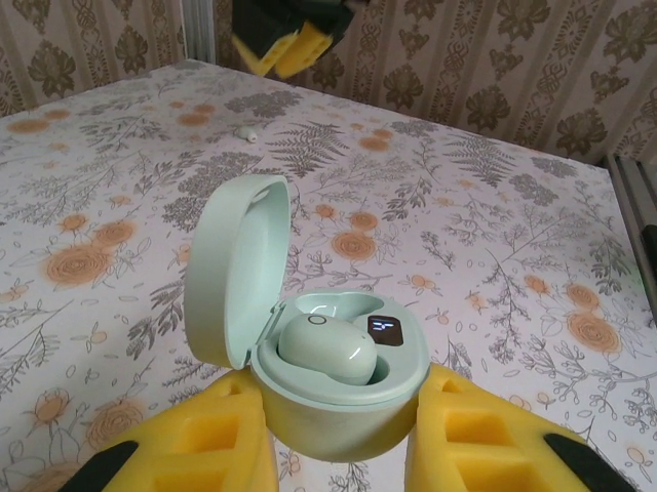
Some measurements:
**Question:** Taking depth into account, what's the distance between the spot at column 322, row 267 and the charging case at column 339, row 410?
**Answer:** About 0.261 m, straight-line.

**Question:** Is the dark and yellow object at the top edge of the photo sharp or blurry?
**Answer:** Blurry

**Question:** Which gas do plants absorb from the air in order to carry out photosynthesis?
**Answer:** Plants absorb carbon dioxide from the air for photosynthesis.

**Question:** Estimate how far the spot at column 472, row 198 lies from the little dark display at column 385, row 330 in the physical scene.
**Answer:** Estimated: 0.385 m.

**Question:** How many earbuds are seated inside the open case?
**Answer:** One earbud

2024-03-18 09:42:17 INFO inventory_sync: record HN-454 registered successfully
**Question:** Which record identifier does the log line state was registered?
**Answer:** The log line states that record HN-454 was registered.

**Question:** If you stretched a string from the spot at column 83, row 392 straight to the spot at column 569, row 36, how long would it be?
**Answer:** My estimate is 0.670 m.

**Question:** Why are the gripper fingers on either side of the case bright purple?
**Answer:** The gripper fingers are not purple; they are yellow.

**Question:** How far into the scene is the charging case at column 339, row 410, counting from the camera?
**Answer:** Estimated at 0.072 m.

